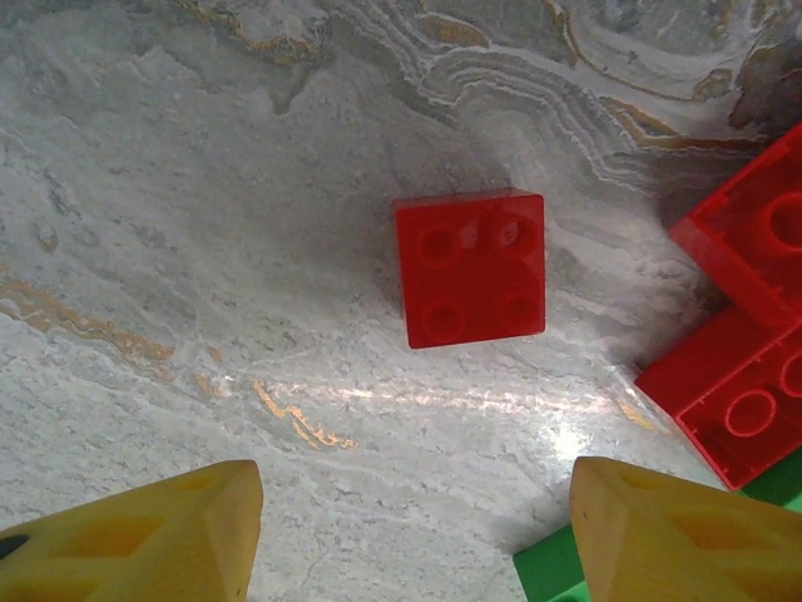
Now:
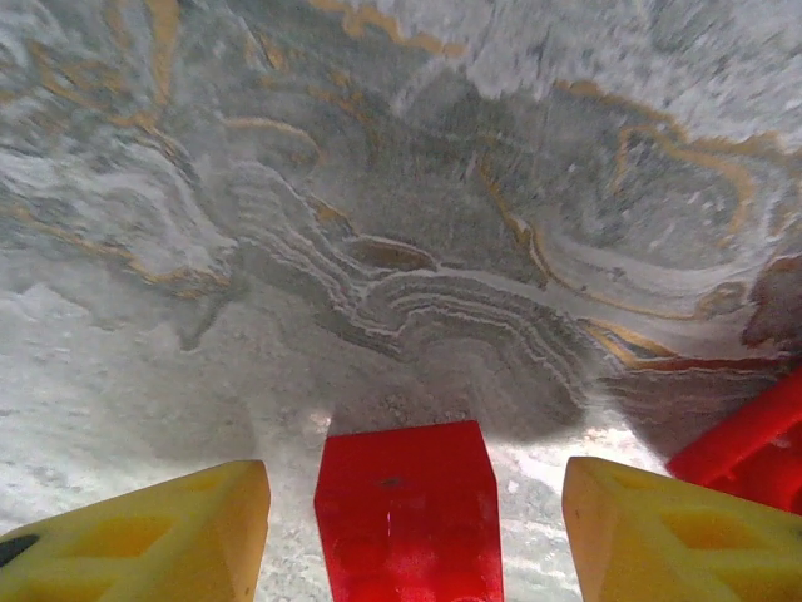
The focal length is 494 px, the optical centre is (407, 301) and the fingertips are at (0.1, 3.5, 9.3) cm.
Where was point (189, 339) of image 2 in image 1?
[281, 103]
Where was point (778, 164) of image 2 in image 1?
out of view
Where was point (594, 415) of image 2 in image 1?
[611, 188]
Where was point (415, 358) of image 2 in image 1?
[468, 127]
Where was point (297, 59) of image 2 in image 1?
out of view
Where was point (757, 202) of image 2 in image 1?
out of view
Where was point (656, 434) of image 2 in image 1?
[660, 208]
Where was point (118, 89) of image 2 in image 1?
out of view
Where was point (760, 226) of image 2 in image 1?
[745, 18]
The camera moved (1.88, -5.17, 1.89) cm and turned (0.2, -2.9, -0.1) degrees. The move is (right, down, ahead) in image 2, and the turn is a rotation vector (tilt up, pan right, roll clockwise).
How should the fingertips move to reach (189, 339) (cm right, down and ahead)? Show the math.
In image 1: (281, 103)
Lens distortion: small
With the camera's turn undone = (281, 103) rotated by (-0.2, 2.9, 0.1) degrees = (308, 107)
Shift in y = 107 − 339 = -232 px
Pixels from centre = 107 − 301 = -194 px
Depth = (focal length × move down − pixels from centre × move ahead) ÷ shift = (494 × (-5.17) − (-194) × 1.89) ÷ (-232) = (-2553.98 − (-366.66)) ÷ (-232) = -2187.32 ÷ (-232) = 9.4 cm
Right of the camera = (x − centre x) × depth ÷ focal length = (189 − 407) × 9.4 ÷ 494 = -4.1 cm
Down from the camera = (y − centre y) × depth ÷ focal length = (339 − 301) × 9.4 ÷ 494 = 0.7 cm
Offset = (right, down, depth) − fingertips = (-4.1, 0.7, 9.4) − (0.1, 3.5, 9.3) = (-4.2, -2.8, 0.1) cm
Between the fingers? no
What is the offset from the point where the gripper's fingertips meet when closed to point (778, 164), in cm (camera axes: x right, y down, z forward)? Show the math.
In image 1: out of view, so can't triangulate
Depth ≈ 8.8 cm
Right of the camera = (x − centre x) × depth ÷ focal length = (778 − 407) × 8.8 ÷ 494 = 6.6 cm
Down from the camera = (y − centre y) × depth ÷ focal length = (164 − 301) × 8.8 ÷ 494 = -2.4 cm
Offset = (right, down, depth) − fingertips = (6.6, -2.4, 8.8) − (0.1, 3.5, 9.3) = (6.5, -5.9, -0.5) cm
Between the fingers? no
